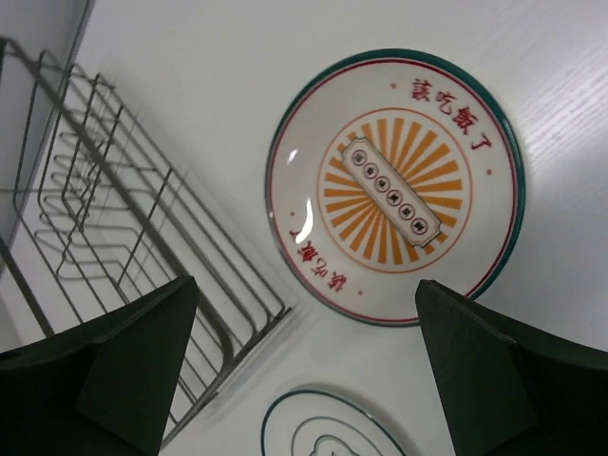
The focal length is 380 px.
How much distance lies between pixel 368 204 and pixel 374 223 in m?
0.02

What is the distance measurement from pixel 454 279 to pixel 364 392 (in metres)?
0.14

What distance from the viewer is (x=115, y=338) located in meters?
0.09

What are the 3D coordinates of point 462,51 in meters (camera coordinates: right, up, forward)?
(0.100, 0.119, 0.245)

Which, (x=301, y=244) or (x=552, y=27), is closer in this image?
(x=552, y=27)

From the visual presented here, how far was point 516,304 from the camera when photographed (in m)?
0.25

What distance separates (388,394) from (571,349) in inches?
10.37

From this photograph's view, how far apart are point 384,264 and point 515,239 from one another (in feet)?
0.32

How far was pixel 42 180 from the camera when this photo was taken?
0.59 meters

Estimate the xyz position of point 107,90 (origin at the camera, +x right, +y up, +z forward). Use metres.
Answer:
(-0.259, 0.181, 0.471)

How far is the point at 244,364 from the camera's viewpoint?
0.41 metres

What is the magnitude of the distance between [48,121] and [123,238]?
0.886 ft

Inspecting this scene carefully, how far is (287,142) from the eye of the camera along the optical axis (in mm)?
325

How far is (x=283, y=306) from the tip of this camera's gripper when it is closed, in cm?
21.9

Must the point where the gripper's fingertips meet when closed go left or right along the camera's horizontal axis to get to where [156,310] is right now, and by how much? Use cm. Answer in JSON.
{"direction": "left", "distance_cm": 4.3}

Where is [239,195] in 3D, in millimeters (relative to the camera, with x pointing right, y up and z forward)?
(-71, 37, 373)

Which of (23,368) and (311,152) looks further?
(311,152)

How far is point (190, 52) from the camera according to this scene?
0.38 meters

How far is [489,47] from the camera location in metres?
0.23

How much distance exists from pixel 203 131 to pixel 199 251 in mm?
129

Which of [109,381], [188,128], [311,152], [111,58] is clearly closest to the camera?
[109,381]

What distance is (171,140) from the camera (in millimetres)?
418

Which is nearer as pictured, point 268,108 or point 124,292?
point 268,108

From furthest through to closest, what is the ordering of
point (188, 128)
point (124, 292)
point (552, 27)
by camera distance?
point (124, 292)
point (188, 128)
point (552, 27)

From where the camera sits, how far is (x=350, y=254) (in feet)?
1.04

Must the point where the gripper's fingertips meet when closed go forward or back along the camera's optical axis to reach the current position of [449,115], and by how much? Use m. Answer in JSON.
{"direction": "forward", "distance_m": 0.104}

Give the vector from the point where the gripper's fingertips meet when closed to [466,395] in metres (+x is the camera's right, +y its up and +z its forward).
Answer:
(0.045, -0.023, -0.048)
